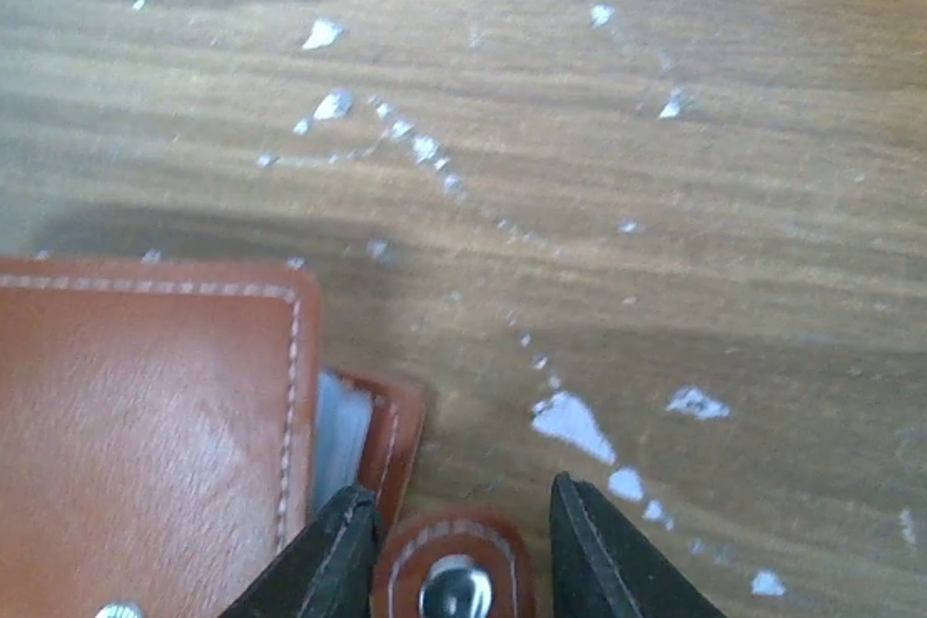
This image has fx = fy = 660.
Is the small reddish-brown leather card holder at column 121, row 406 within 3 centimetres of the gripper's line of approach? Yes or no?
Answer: No
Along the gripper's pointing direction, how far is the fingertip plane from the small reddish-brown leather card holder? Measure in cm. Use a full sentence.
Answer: The forward distance from the fingertips along the tool axis to the small reddish-brown leather card holder is 0.6 centimetres.
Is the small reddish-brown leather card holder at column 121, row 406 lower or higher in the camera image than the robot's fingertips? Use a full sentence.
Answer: In the camera image, the small reddish-brown leather card holder at column 121, row 406 appears higher than the robot's fingertips.
